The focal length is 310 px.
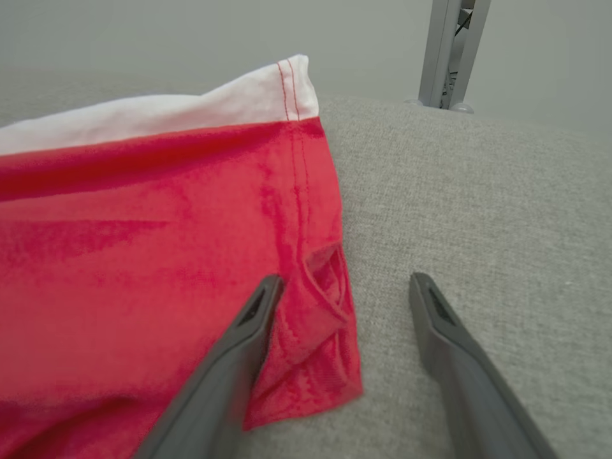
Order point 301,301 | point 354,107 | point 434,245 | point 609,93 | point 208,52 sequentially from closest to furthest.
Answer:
point 301,301 < point 434,245 < point 354,107 < point 609,93 < point 208,52

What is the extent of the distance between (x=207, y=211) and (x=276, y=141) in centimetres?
5.0

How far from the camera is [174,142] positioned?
14.9cm

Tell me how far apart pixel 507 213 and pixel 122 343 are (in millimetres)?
145

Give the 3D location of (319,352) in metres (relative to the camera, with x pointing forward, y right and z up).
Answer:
(0.087, 0.004, -0.035)

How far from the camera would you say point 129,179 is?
0.480 feet

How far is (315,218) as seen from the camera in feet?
0.385

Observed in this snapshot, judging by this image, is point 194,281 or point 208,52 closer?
point 194,281

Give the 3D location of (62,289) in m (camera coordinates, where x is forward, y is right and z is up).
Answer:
(0.109, -0.079, -0.020)

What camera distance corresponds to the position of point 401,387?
0.263ft

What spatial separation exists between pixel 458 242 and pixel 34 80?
0.366m

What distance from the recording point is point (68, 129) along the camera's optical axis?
6.03 inches

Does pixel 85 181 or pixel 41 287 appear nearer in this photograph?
pixel 41 287

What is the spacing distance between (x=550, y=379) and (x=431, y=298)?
39mm

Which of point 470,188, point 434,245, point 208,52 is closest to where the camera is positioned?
point 434,245

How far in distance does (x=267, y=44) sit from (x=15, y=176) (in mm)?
451

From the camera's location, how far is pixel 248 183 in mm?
139

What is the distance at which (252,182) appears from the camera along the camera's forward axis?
0.139 metres

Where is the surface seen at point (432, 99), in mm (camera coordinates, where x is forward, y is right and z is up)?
(469, 189, 196)

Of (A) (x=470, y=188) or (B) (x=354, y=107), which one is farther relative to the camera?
(B) (x=354, y=107)

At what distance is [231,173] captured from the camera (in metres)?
0.144

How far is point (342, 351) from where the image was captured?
87 millimetres

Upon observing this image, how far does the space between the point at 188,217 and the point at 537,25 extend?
1.531 ft
